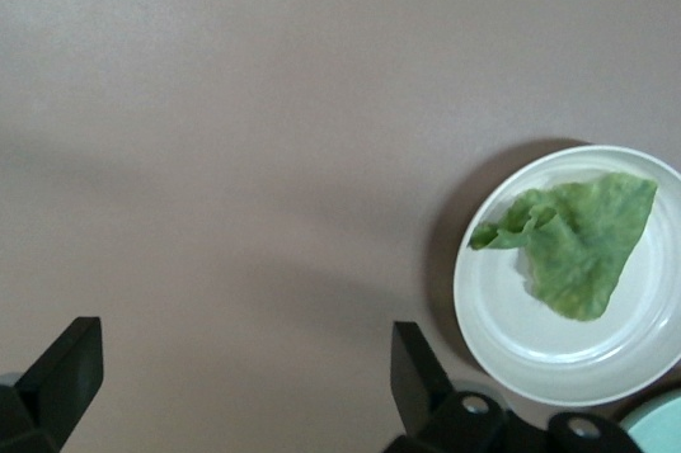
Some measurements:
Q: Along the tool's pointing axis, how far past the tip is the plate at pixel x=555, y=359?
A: Around 0.206 m forward.
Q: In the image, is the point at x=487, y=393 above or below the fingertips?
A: In the image, the point at x=487, y=393 is below the fingertips.
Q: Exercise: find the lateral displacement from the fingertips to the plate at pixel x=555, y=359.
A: About 0.225 m to the right.
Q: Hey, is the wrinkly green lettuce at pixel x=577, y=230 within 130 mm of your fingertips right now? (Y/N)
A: N.
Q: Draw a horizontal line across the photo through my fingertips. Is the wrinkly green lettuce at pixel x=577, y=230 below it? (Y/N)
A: N.
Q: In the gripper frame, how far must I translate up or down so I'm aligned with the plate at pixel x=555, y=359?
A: The gripper should go 0.112 m down.
